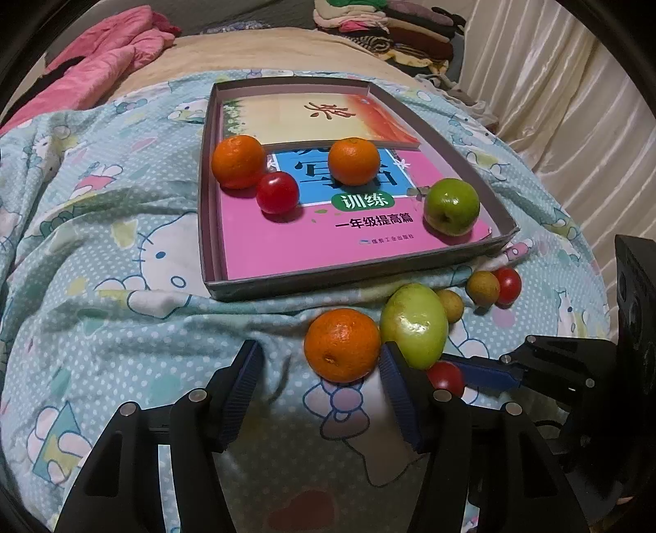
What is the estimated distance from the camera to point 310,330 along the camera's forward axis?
119 mm

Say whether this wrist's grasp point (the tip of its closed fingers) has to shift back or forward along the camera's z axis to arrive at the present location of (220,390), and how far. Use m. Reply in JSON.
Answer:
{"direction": "back", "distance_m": 0.051}

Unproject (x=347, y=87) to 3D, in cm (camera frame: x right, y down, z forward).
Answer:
(3.5, -27.5, 28.3)

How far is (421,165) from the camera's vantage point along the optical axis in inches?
8.85

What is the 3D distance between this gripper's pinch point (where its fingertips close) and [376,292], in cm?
4.1

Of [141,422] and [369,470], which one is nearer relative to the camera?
[141,422]

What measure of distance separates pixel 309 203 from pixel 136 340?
0.14m

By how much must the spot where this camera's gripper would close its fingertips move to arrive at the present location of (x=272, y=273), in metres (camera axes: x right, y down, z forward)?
(-0.028, -0.039, 0.010)

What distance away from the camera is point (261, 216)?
0.526ft

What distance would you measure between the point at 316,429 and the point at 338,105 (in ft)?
1.05

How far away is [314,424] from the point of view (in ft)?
0.36

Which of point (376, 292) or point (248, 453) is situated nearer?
point (248, 453)

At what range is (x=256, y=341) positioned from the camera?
0.11 meters

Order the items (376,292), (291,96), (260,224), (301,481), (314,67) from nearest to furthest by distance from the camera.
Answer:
1. (301,481)
2. (376,292)
3. (260,224)
4. (291,96)
5. (314,67)

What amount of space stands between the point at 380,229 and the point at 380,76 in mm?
526

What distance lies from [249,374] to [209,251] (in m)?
0.06

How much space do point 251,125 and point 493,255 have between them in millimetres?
247

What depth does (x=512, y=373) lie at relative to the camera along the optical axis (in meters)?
0.11

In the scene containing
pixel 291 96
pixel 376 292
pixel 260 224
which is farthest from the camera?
pixel 291 96

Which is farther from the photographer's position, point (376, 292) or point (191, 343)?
point (376, 292)

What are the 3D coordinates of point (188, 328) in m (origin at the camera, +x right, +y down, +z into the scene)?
(-0.059, 0.021, 0.099)

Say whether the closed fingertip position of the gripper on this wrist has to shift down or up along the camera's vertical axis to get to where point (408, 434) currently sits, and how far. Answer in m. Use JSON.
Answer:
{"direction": "down", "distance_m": 0.017}

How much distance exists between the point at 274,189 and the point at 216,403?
0.12m

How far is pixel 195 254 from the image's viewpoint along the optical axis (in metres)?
0.14

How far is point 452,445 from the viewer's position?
5.3cm

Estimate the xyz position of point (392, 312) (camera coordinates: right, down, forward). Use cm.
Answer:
(3.5, 1.6, 12.4)

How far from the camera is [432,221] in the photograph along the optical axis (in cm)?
16.6
